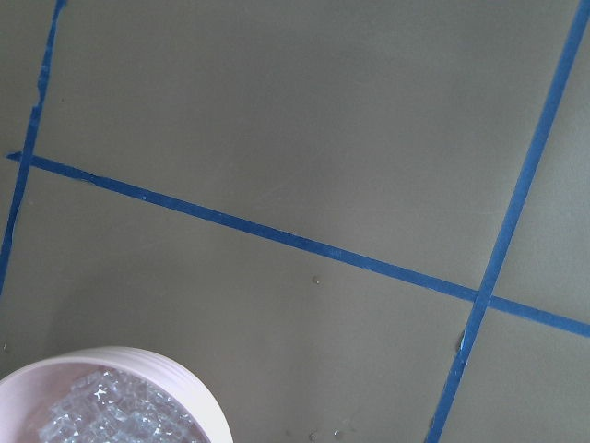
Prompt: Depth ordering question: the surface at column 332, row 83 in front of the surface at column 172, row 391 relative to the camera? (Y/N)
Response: N

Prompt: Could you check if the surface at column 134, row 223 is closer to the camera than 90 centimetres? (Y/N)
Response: Y

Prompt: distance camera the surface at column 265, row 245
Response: 35.4 centimetres

